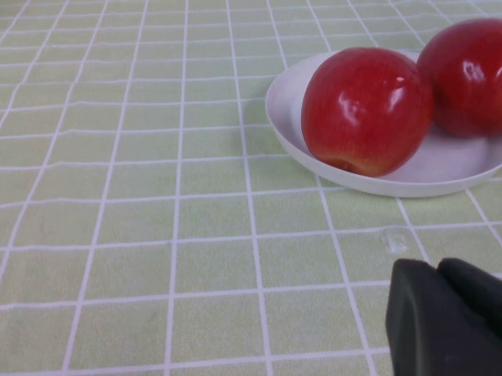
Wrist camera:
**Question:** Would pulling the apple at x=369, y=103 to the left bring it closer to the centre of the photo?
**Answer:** Yes

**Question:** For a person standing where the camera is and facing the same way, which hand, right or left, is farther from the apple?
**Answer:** Left

